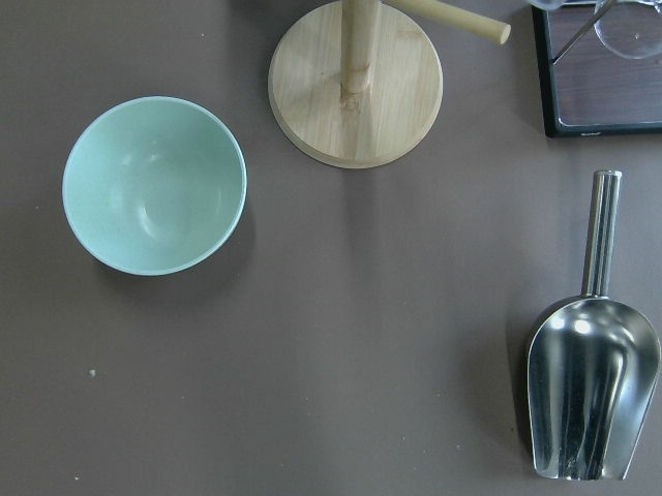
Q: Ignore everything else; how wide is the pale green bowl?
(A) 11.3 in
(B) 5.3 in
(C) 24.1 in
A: (B)
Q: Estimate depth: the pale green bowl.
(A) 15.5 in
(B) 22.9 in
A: (A)
